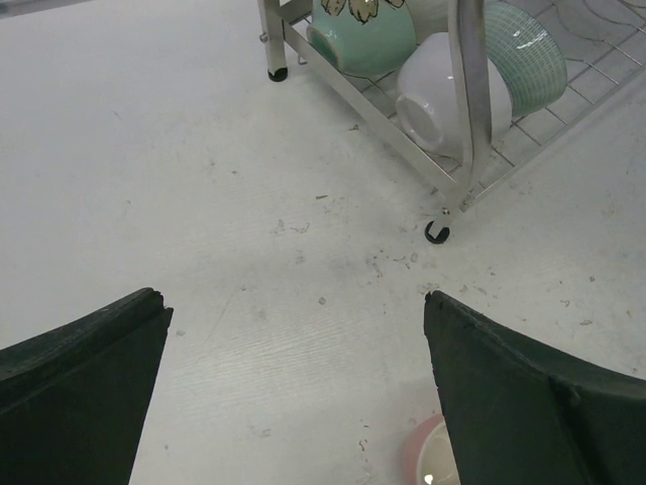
Please tell me the depth of the white bowl near 427,96 as seen from the camera.
14.2 in
How far away from the viewer does point 531,414 sit?
3.0 in
What distance separates the white bowl near 427,96 from the mint-green bowl near 522,61?
3.4 in
How far away does point 192,144 sit from the point where this was shot?
18.8 in
